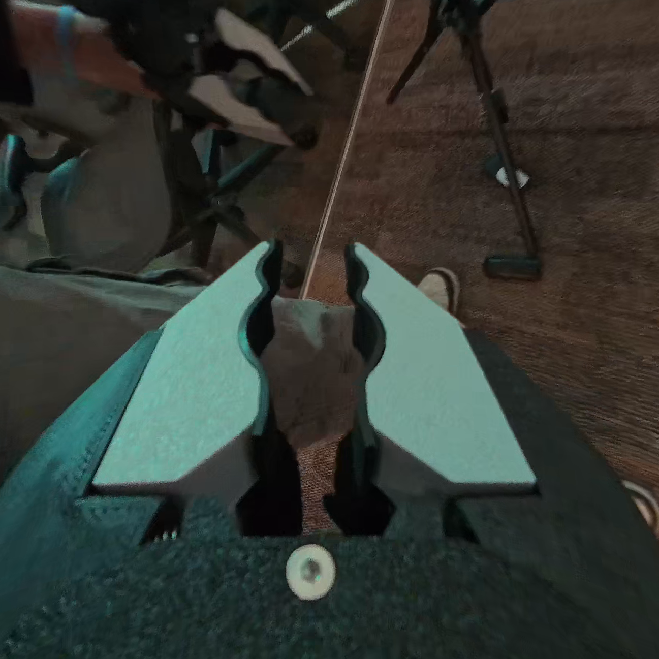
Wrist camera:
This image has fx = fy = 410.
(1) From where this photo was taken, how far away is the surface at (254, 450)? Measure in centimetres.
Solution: 7.2 cm
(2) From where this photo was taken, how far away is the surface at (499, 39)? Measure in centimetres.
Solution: 86.7 cm
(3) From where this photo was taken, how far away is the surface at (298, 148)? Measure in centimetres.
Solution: 118.9 cm
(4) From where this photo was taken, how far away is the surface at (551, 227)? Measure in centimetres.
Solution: 78.1 cm
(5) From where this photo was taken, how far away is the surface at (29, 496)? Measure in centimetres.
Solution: 6.3 cm
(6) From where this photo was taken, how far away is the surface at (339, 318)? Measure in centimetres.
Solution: 49.1 cm
